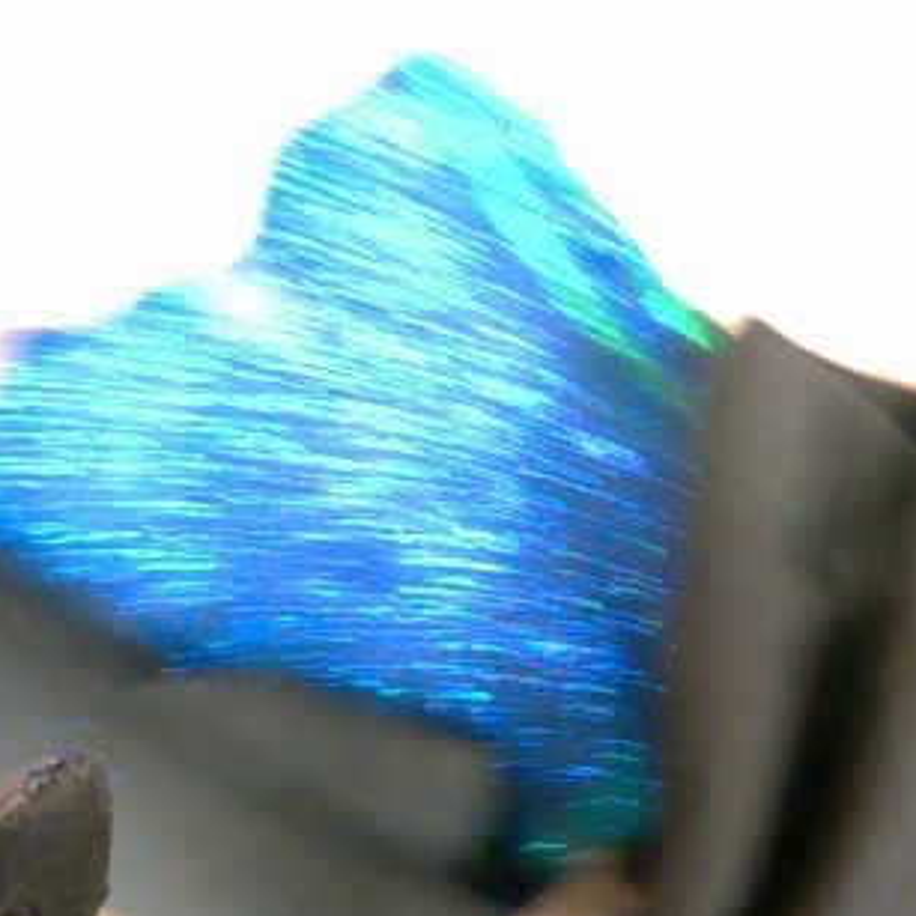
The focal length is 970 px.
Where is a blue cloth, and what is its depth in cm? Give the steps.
Position in the image: (338, 466)
Endpoints: (255, 666), (547, 145)
Apparent size = sqrt((547 - 255)**2 + (666 - 145)**2) = 597 px
Physical size ~ 16.4 cm
Depth = focal length * physical size / apparent size = 970 * 16.4 / 597 = 26.6 cm
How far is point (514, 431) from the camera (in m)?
0.266
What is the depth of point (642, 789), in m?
0.273
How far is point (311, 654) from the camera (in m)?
0.271
